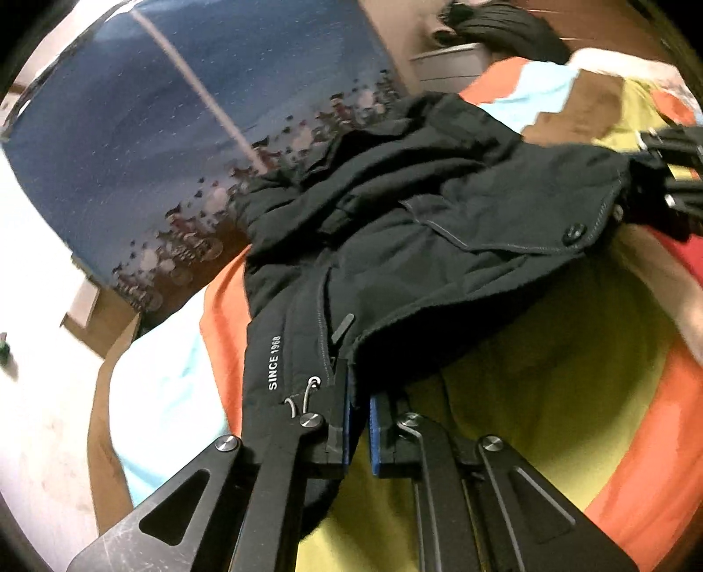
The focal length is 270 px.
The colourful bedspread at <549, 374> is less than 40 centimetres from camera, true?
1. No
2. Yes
2
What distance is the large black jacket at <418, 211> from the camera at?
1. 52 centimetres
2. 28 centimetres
2
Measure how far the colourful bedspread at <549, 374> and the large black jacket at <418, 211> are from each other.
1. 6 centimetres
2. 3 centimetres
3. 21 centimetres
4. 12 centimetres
3
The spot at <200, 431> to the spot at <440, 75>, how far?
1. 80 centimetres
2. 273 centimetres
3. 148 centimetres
3
